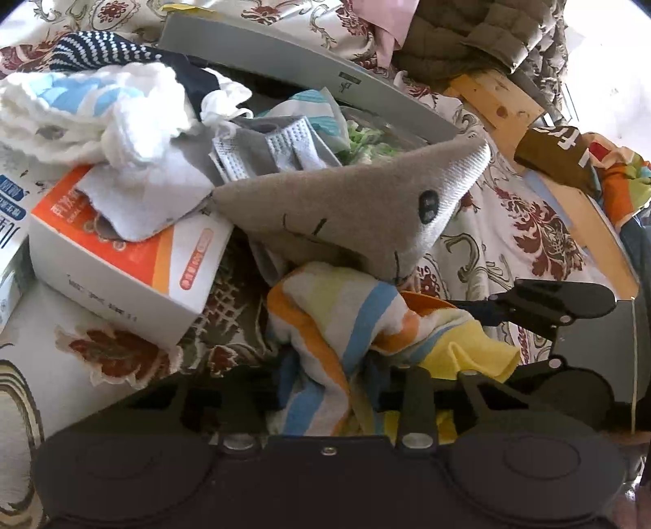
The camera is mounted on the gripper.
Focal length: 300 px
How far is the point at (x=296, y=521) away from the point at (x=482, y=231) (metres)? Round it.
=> 0.34 metres
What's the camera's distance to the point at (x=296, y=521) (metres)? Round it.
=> 0.04 metres
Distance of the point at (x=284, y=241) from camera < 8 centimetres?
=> No
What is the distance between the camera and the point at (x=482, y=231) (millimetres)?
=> 308 millimetres
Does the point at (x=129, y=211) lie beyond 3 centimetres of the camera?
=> Yes
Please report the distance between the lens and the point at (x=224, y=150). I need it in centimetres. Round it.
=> 12 centimetres
